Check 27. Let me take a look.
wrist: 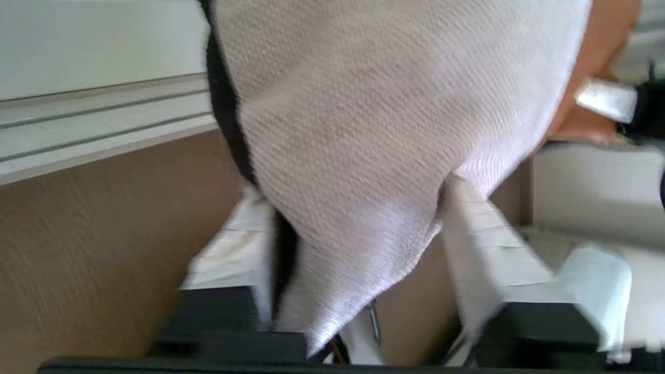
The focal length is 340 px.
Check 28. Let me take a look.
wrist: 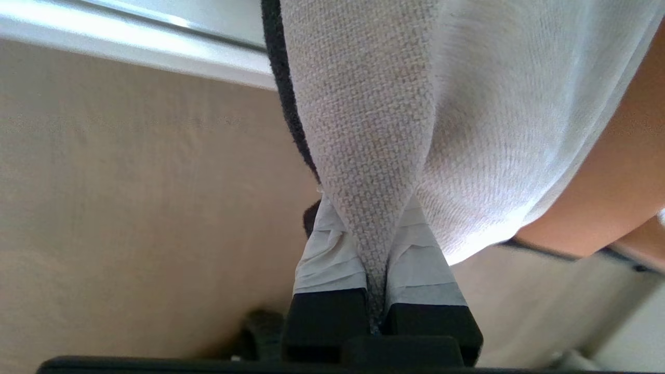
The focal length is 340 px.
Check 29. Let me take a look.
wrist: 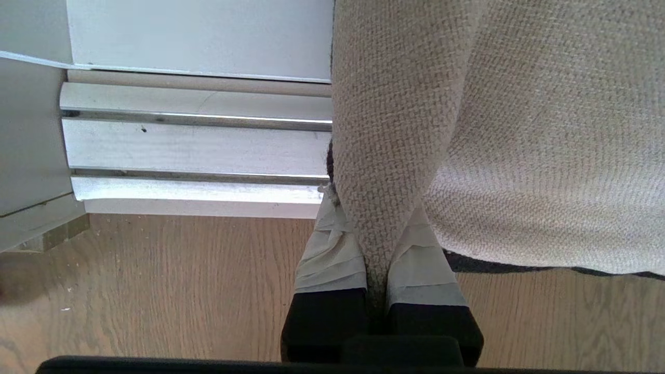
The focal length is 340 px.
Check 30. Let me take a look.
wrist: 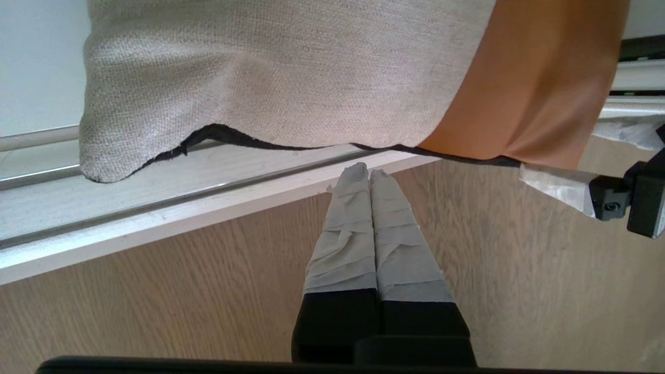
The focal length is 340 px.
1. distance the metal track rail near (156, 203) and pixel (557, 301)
Approx. 82 cm.
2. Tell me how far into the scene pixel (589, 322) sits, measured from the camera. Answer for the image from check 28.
Approx. 177 cm.
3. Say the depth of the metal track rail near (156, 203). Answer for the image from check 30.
Approx. 28 cm.
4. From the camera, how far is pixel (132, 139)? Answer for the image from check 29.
Approx. 24 cm.
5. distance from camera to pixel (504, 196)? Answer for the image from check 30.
Approx. 59 cm.
